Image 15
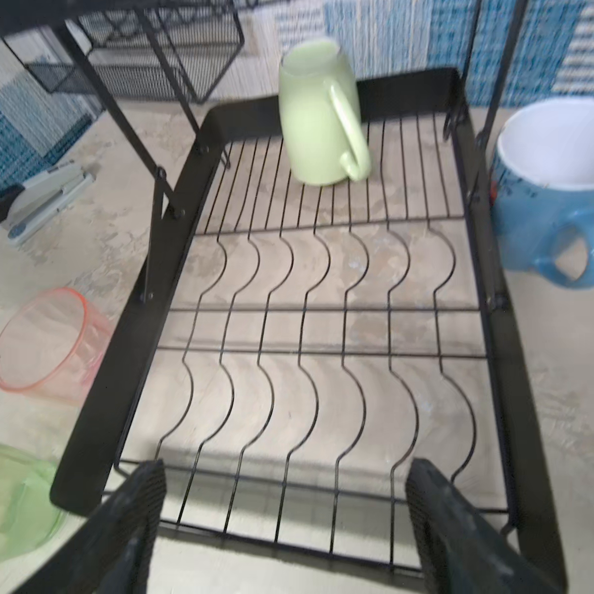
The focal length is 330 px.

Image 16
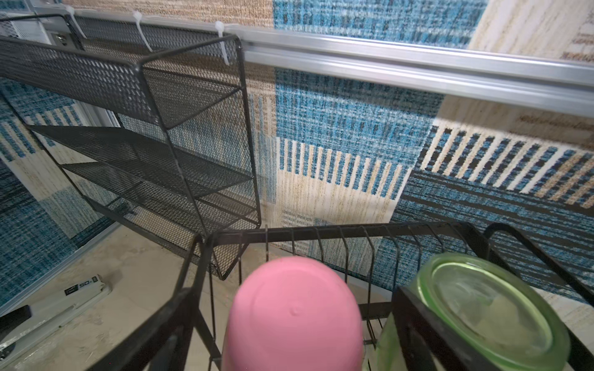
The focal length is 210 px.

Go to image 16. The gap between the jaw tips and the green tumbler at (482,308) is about 10.8cm.
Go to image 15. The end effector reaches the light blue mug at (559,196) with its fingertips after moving 17.0cm to the right, 4.6cm up and 15.0cm forward.
